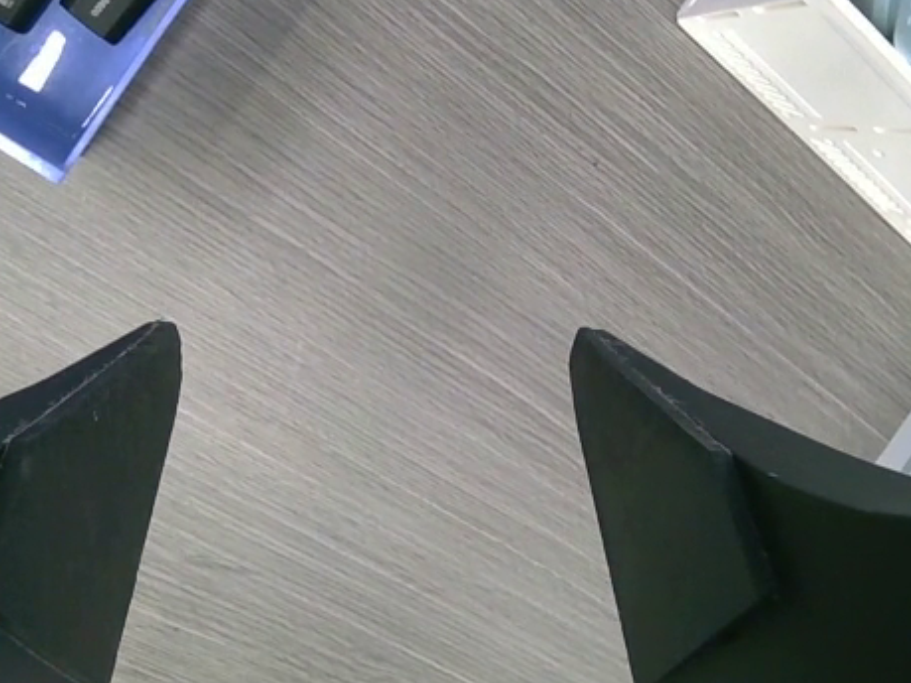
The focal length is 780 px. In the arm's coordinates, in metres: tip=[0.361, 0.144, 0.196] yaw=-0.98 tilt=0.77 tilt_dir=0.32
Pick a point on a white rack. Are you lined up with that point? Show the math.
White rack: pixel (773, 14)
Spot straight below the gripper: (269, 226)
Error right in the image ≈ 0.187 m
Error up in the image ≈ 0.085 m
Image right, in the arm's axes = (cos(yaw), sin(yaw)) = (cos(-0.98), sin(-0.98)) = (0.557, -0.830)
Image up, in the arm's axes = (-sin(yaw), cos(yaw)) = (0.830, 0.557)
Move = error right × image right + error up × image up = 0.187 × (0.557, -0.830) + 0.085 × (0.830, 0.557) = (0.175, -0.108) m
New position = tip + move = (0.361, 0.144) + (0.175, -0.108) = (0.536, 0.036) m
Distance to move = √(0.175² + (-0.108)²) = 0.206 m
Lined up (within 0.02 m)? 0.206 ≥ 0.02, so no
